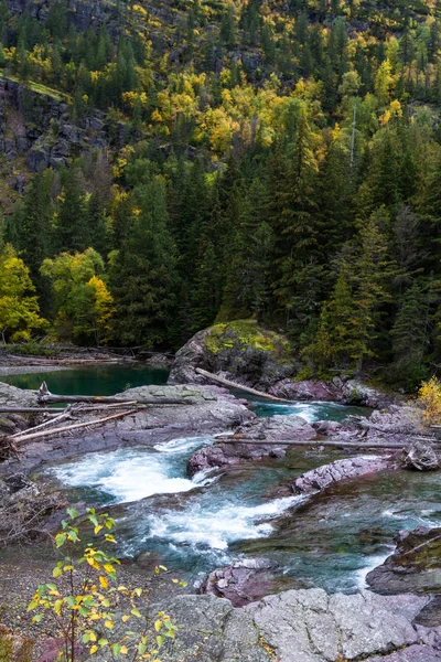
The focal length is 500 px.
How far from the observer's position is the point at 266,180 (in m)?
51.6

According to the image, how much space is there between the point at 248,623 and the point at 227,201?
53.8 metres

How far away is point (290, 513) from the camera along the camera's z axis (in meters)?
16.3

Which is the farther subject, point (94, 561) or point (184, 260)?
point (184, 260)

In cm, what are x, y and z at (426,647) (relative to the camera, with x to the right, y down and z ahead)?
(342, 525, 823)

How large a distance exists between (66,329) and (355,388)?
39258 millimetres

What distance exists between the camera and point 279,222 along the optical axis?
45.8 metres

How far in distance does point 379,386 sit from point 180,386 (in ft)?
47.1

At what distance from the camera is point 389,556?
41.8 ft

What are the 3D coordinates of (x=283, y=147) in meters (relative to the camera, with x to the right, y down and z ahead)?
(9.67, -27.99, 75.50)

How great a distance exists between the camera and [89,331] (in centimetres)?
5881

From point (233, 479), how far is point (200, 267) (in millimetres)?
39260

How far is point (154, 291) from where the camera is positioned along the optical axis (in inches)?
2207

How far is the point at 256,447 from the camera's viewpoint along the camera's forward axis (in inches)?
912

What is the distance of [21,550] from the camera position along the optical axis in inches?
546

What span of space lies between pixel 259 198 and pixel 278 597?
41356 millimetres

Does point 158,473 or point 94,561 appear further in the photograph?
point 158,473

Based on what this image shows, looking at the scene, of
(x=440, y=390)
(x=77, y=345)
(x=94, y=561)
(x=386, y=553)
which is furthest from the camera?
(x=77, y=345)

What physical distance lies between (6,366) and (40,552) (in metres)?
37.7

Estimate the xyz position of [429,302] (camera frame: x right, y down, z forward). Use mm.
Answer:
(14900, -2005, 35312)

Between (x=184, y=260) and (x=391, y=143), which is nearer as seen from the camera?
(x=391, y=143)

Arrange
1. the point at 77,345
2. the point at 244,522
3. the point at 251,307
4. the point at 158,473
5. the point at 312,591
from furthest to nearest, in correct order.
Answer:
the point at 77,345
the point at 251,307
the point at 158,473
the point at 244,522
the point at 312,591

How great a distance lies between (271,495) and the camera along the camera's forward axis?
58.3 ft
